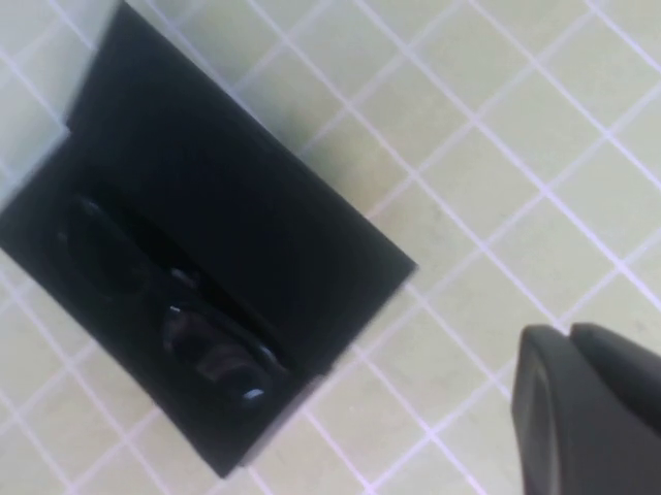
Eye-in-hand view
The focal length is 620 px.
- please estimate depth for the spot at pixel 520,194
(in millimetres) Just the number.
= 322
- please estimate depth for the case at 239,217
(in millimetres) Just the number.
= 273
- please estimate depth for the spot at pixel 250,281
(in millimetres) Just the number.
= 276
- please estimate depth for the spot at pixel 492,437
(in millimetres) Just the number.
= 306
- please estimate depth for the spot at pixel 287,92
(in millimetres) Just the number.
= 345
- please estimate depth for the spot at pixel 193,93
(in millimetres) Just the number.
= 269
